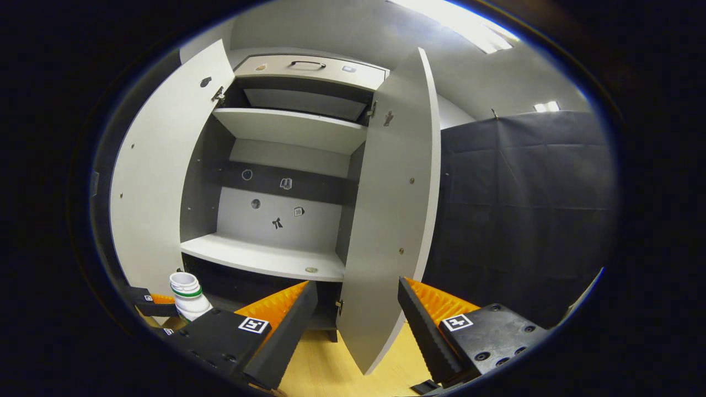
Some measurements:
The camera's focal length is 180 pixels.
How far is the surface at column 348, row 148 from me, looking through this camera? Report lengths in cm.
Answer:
59.9
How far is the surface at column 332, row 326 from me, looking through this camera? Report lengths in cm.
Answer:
44.4
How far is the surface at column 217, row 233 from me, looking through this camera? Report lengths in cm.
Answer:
51.8
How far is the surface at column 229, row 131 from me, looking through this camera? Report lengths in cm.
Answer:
47.6
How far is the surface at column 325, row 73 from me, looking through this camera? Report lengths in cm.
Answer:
39.2
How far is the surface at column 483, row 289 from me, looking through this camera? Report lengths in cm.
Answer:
63.2
